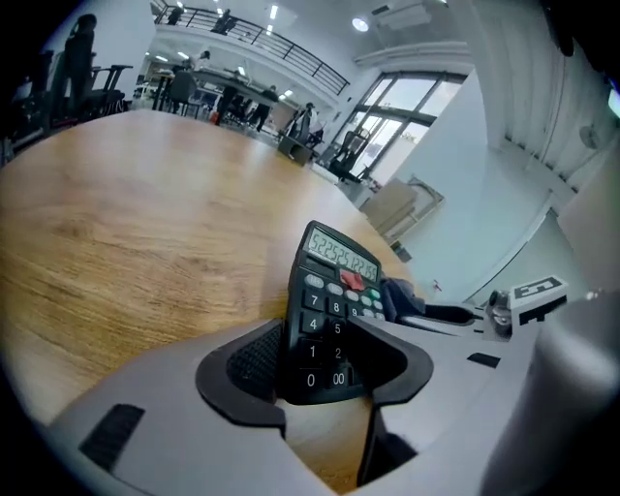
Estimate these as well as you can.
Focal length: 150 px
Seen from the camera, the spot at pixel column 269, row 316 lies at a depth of 0.105 metres.
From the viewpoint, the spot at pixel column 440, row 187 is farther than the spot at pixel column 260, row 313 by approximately 1.732 metres.
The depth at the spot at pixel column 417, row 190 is 2.105 metres.
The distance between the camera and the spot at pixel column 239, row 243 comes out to 0.141 metres.
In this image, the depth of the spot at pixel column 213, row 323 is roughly 0.079 metres.
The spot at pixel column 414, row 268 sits 2.035 metres from the camera.
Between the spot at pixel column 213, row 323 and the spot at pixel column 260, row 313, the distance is 0.034 metres.
